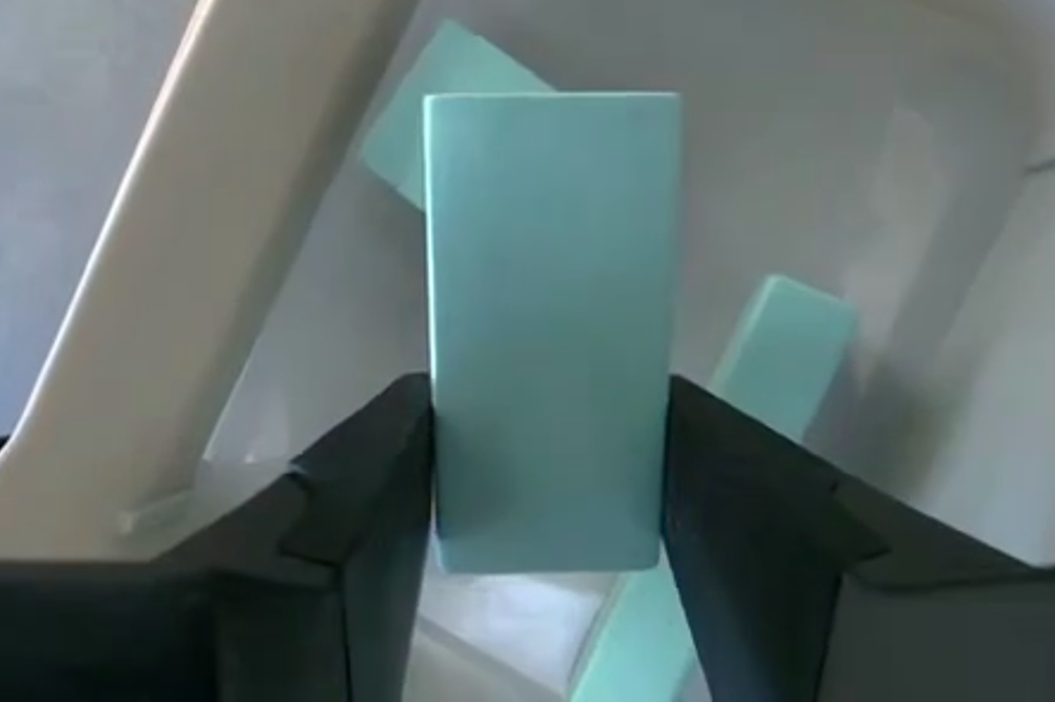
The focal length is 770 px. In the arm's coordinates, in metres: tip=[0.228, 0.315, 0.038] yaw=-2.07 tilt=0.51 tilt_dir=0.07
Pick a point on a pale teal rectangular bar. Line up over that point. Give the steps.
Pale teal rectangular bar: at (551, 324)
Where the gripper would land: (551, 416)
Offset right in the picture ≈ 0.004 m
Offset up in the picture ≈ 0.012 m
Picture right, in the arm's axes = (cos(yaw), sin(yaw)) = (cos(-2.07), sin(-2.07)) = (-0.479, -0.878)
Picture up, in the arm's axes = (-sin(yaw), cos(yaw)) = (0.878, -0.479)
Move = offset right · picture right + offset up · picture up = 0.004 · (-0.479, -0.878) + 0.012 · (0.878, -0.479) = (0.009, -0.009) m
Goal = tip + move = (0.228, 0.315) + (0.009, -0.009) = (0.237, 0.306) m
Length of the move = √(0.009² + (-0.009)²) = 0.013 m
Lined up already (within 0.02 m)? 0.013 < 0.02, so yes
